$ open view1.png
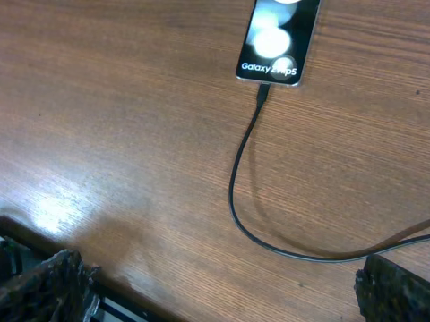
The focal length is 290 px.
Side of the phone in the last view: right.
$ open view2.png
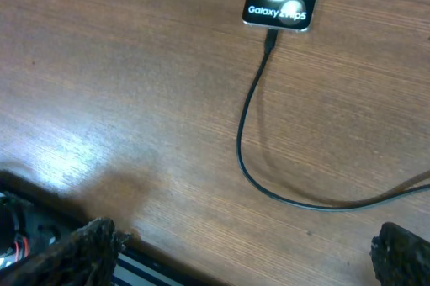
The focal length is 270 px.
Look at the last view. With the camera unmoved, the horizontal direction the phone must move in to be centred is left.
